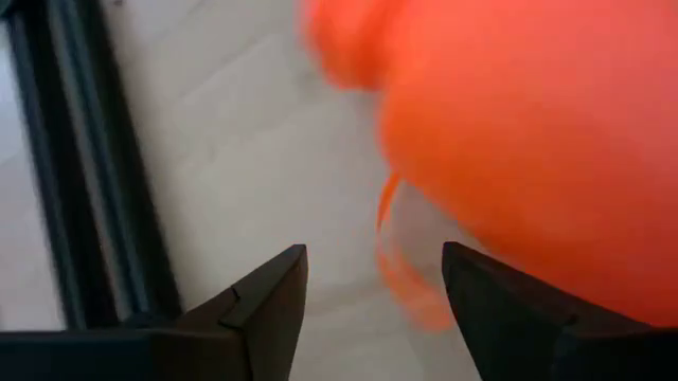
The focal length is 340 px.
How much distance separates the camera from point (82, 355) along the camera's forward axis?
3.5 centimetres

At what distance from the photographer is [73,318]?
198 millimetres

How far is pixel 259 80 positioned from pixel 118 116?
98mm

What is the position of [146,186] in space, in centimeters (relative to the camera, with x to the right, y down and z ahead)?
(-11.8, -0.5, 20.5)

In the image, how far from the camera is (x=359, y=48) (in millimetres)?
139

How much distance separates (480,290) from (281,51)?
14.6 cm

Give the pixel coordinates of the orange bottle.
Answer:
(530, 138)

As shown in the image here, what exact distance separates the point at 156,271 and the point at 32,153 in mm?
128

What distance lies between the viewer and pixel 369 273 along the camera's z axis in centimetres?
15.5

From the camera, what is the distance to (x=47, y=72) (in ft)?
0.747

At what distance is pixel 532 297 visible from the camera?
6.7 centimetres

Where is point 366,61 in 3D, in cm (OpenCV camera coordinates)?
(1.0, -5.5, 14.1)

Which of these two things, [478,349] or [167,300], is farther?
[167,300]

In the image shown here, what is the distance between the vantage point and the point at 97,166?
203 mm

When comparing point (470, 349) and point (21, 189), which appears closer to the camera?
point (470, 349)

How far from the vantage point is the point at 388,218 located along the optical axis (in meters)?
0.151

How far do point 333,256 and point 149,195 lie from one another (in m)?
0.123

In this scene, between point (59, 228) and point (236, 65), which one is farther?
point (59, 228)
